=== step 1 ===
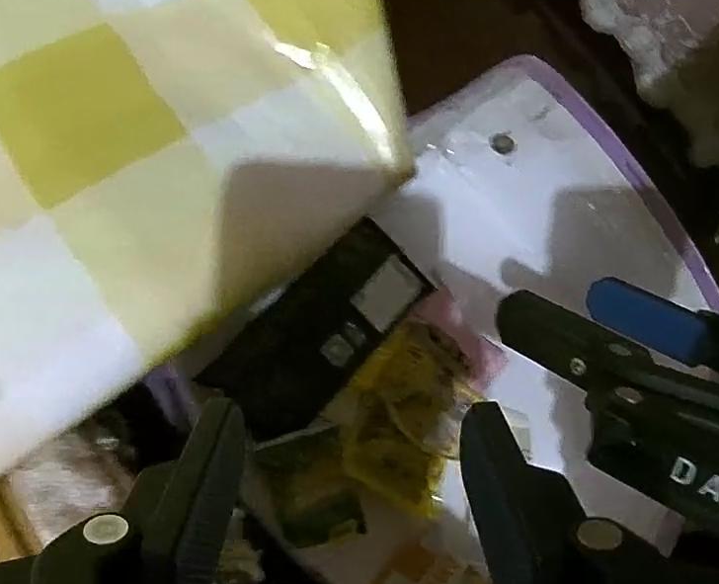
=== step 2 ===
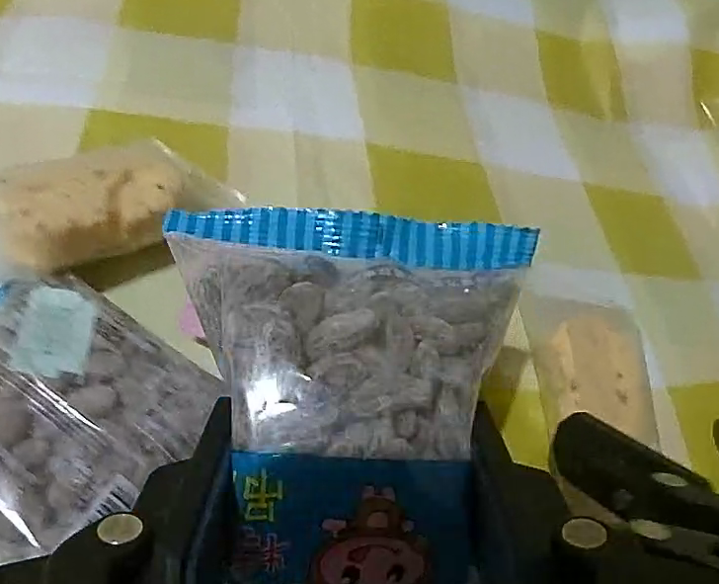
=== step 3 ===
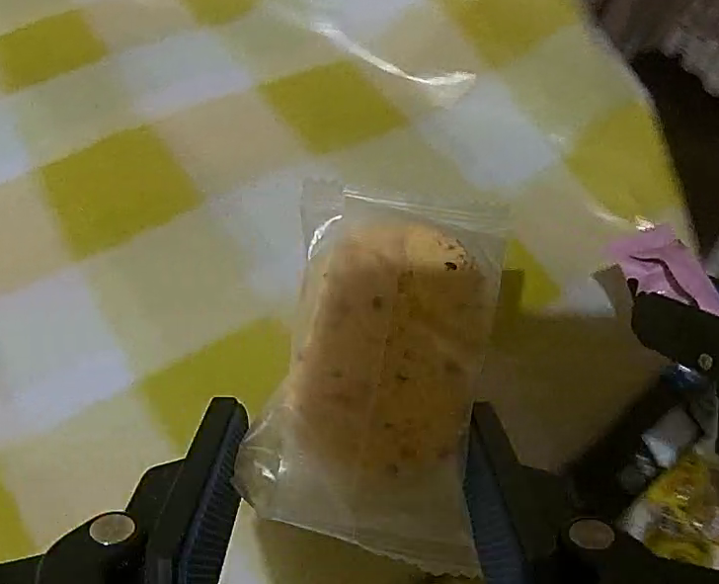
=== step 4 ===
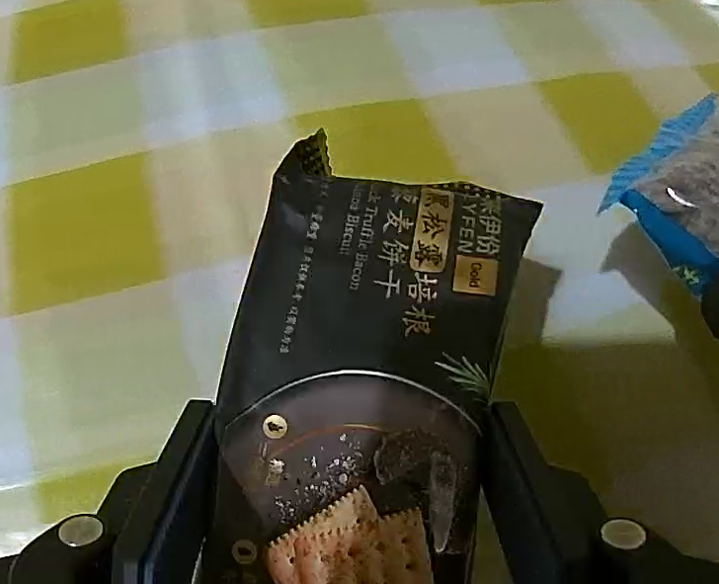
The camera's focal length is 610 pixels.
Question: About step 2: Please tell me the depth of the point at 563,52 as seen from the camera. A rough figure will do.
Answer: around 32 centimetres

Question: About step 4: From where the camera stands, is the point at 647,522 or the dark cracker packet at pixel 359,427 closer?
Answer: the dark cracker packet at pixel 359,427

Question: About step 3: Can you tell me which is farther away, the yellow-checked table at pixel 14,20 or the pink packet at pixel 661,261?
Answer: the yellow-checked table

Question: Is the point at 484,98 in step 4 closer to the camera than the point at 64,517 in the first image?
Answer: no

